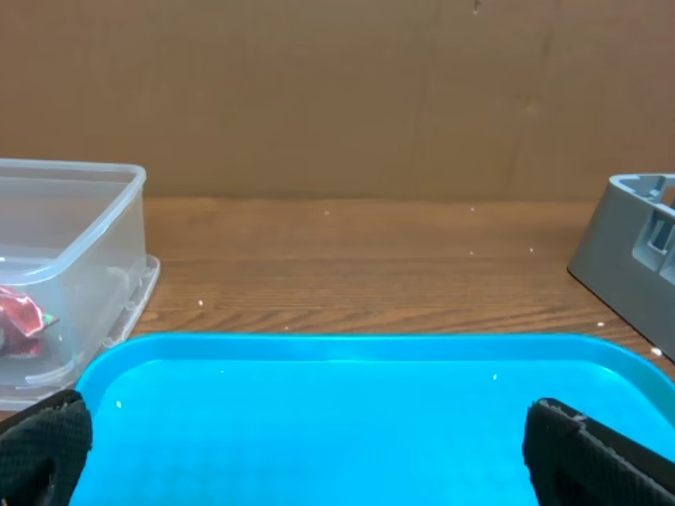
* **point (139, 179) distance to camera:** 36.2 centimeters.
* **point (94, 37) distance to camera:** 49.3 centimeters.
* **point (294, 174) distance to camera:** 60.2 centimeters.
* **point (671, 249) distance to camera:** 38.9 centimeters.
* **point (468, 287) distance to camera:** 45.6 centimeters.
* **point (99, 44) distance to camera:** 49.7 centimeters.
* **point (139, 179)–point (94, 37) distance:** 25.1 centimeters.
